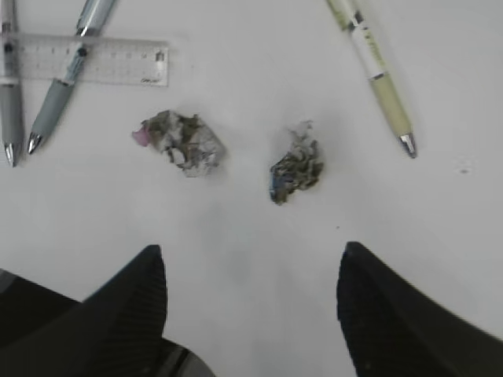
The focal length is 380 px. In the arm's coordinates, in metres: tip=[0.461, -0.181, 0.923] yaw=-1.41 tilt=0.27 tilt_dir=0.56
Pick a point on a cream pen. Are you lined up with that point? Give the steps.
Cream pen: pixel (373, 75)
Going straight down, the gripper lands at: (267, 177)
Gap right in the picture ~ 0.064 m
Gap up in the picture ~ 0.064 m
Picture right, in the arm's axes = (cos(yaw), sin(yaw)) = (cos(-1.41), sin(-1.41)) = (0.160, -0.987)
Picture up, in the arm's axes = (-sin(yaw), cos(yaw)) = (0.987, 0.160)
Move = gap right * picture right + gap up * picture up = 0.064 * (0.160, -0.987) + 0.064 * (0.987, 0.160) = (0.073, -0.053) m
Goal = tip + move = (0.461, -0.181) + (0.073, -0.053) = (0.534, -0.234) m
Distance to move = sqrt(0.073**2 + (-0.053)**2) = 0.090 m
Lined up (within 0.02 m)? 0.090 >= 0.02, so no
